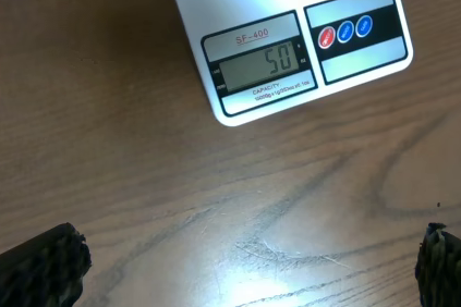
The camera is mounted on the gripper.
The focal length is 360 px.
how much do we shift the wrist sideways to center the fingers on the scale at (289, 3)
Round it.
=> 2 cm to the right
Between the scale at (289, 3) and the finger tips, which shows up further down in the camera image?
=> The finger tips
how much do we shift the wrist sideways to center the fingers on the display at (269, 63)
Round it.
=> 1 cm to the right
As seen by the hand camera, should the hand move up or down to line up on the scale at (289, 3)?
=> Up
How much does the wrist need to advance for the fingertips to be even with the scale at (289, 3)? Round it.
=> 18 cm
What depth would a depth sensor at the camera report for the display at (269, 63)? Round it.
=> 24 cm
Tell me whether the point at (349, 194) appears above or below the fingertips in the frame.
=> Above
